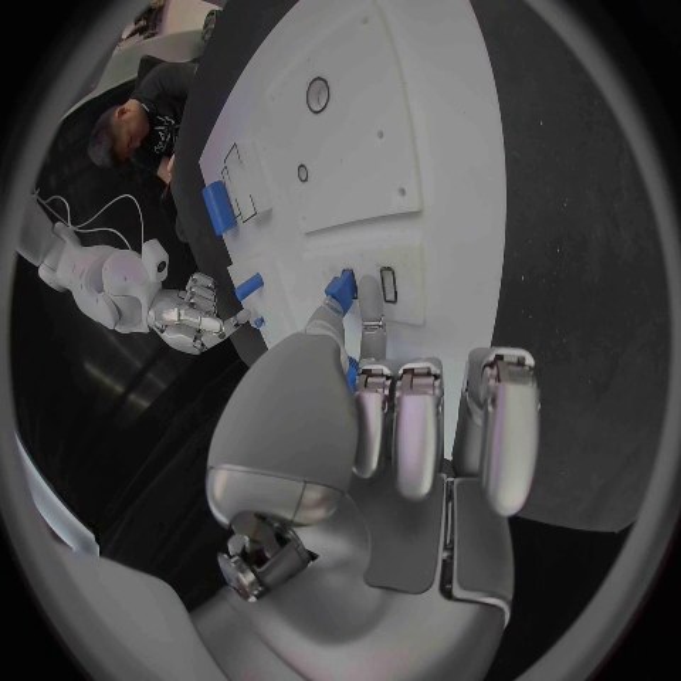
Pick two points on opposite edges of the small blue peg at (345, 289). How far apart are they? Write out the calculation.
Real size ~ 2.3 cm
Opposite edges: (335, 277), (354, 300)
Size in the image = sqrt((354 - 335)**2 + (300 - 277)**2) = 30 px
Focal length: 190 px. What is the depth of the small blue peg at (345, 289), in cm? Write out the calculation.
Distance = focal length * real size / size in the image = 190 * 2.3 / 30 = 14.6 cm
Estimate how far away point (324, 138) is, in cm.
10.8
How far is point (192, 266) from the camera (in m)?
0.829
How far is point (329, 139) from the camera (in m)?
0.107
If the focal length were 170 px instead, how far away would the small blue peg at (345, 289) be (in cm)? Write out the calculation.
Distance = focal length * real size / size in the image = 170 * 2.3 / 30 = 13.0 cm
